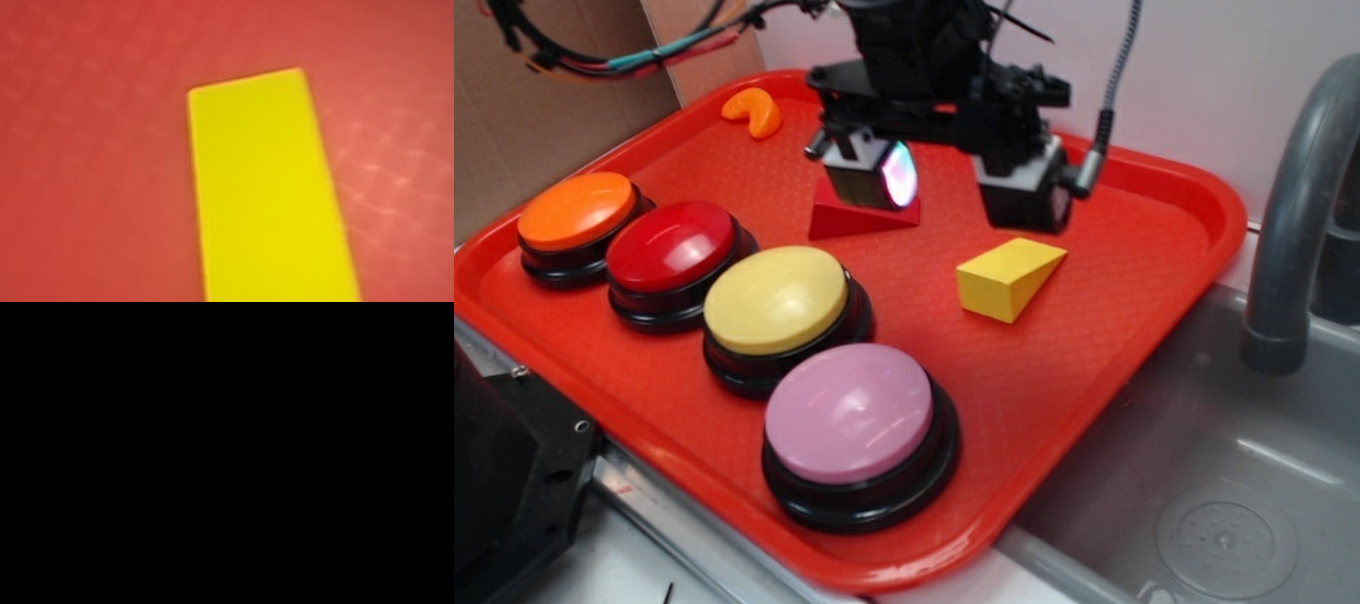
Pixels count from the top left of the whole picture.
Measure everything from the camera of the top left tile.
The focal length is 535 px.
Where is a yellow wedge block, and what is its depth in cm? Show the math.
Location: (267, 202)
Edges: (198, 216), (334, 188)
Size in pixels = √((334 − 198)² + (216 − 188)²) = 139 px
Real size ≈ 3.0 cm
Distance from the camera = focal length × real size / size in pixels = 535 × 3.0 / 139 = 11.5 cm
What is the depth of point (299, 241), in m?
0.110
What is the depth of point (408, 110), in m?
0.135
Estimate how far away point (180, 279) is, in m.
0.130
